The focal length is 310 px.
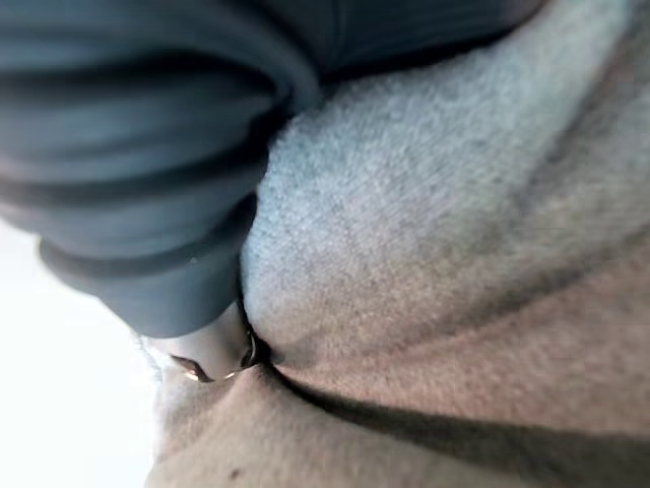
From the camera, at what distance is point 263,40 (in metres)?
0.039

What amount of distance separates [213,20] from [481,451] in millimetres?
65

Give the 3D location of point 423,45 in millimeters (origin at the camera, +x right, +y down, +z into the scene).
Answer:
(16, -32, 46)

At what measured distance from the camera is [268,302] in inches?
2.69

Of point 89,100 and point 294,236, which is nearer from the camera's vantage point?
point 89,100

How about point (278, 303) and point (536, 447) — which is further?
point (278, 303)

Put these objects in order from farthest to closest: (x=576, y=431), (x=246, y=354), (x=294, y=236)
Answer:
(x=246, y=354)
(x=294, y=236)
(x=576, y=431)

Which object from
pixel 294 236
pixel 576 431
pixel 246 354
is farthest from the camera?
pixel 246 354

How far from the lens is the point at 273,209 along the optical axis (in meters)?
0.061

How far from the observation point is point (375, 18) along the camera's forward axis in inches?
1.70

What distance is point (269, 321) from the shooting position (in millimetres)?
69

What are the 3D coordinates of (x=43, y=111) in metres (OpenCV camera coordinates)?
(-0.033, -0.017, 0.036)

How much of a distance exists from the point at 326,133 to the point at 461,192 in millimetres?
25

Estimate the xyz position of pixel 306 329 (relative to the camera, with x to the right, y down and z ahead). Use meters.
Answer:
(-0.002, 0.015, 0.065)

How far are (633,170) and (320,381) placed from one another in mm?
60

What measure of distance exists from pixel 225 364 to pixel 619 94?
0.309 feet

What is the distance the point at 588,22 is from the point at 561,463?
5.6 cm

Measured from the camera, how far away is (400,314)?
5.3 centimetres

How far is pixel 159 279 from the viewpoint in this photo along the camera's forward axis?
5.9 cm

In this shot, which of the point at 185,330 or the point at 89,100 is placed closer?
the point at 89,100

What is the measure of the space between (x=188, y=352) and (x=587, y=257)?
0.274 ft

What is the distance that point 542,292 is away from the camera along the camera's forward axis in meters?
0.043

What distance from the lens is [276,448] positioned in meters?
0.063
